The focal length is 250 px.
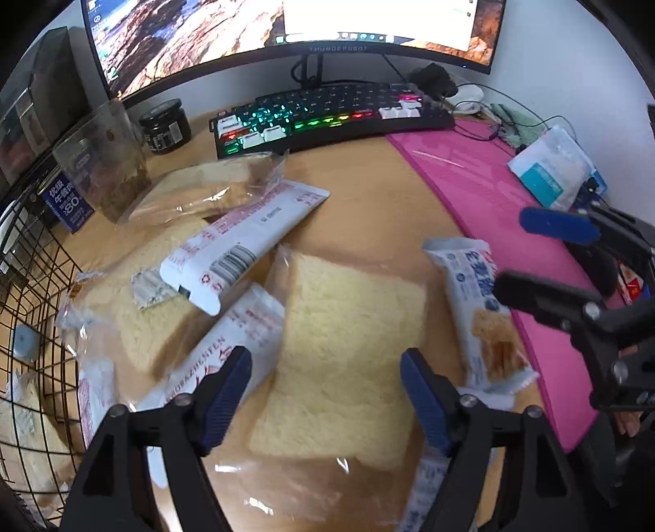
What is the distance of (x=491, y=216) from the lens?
7.82 inches

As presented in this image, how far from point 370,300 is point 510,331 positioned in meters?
0.092

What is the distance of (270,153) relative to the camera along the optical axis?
21.5 centimetres

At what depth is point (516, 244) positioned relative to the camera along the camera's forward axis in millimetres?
183

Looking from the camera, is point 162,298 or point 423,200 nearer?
point 162,298

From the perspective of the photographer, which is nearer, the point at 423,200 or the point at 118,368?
the point at 118,368

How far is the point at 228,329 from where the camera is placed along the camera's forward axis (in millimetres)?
138

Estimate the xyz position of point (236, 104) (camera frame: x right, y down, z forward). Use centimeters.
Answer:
(-15.5, -30.6, 34.4)

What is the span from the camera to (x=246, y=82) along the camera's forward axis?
0.319 m

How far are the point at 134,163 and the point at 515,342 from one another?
34.5 cm

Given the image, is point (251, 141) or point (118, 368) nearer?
point (118, 368)

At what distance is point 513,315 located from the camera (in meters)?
0.151

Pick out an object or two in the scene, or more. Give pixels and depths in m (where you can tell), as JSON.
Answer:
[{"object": "cracker packet", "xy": [487, 319], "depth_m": 0.126}, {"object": "black wire basket", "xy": [37, 286]}, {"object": "lit keyboard", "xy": [327, 114], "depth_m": 0.245}, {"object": "long white packet", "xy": [245, 242], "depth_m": 0.148}, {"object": "clear-wrapped bread slice", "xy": [347, 352]}, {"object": "dark jar", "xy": [166, 126], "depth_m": 0.237}]

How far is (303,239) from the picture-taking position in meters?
0.187

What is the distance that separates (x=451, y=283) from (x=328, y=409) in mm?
103

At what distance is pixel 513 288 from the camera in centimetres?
8.4

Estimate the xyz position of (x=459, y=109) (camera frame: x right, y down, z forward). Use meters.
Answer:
(0.234, -0.294, 0.315)

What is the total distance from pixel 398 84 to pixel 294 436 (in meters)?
0.436
